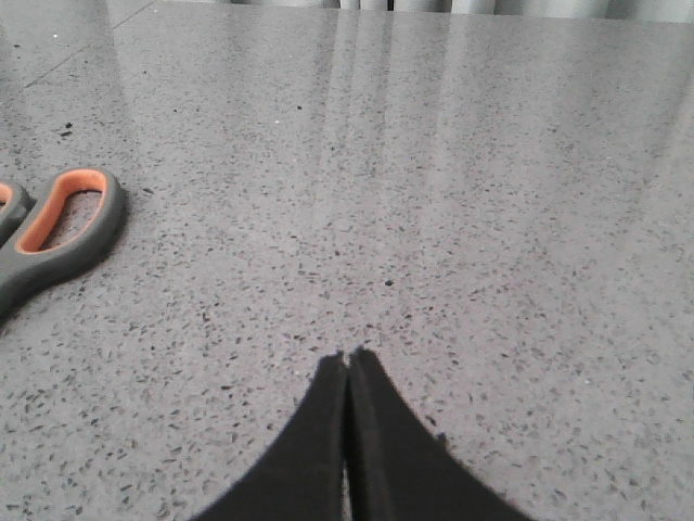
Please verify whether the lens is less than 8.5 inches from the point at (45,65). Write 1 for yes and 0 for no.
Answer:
0
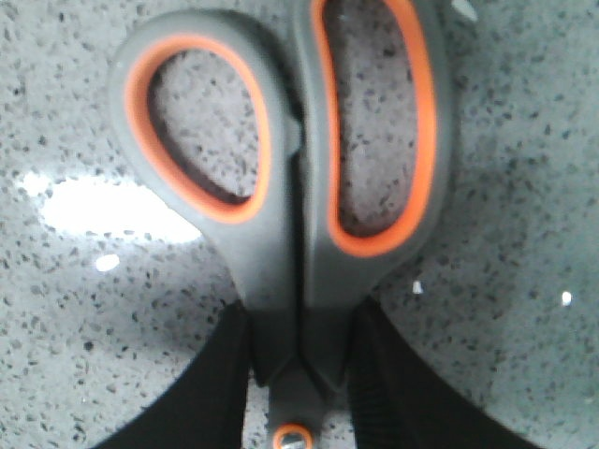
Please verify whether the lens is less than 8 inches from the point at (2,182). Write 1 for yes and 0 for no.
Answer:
1
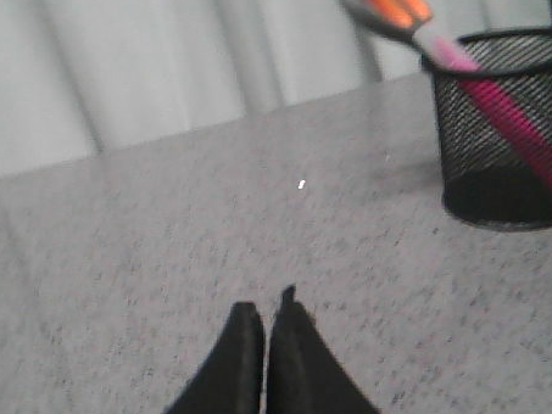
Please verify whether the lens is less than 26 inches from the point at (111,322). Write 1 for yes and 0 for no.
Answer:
1
